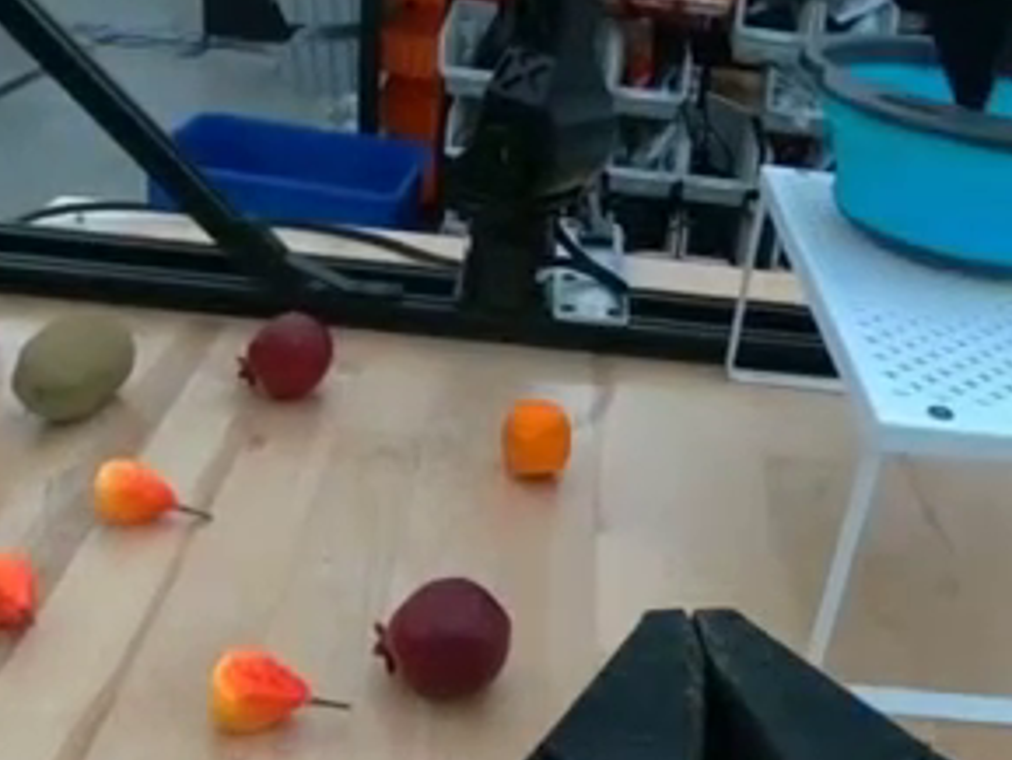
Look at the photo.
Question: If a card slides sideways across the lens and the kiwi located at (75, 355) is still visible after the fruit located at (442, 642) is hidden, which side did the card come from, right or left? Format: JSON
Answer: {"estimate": "right"}

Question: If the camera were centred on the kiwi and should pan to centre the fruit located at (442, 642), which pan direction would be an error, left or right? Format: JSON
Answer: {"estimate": "left"}

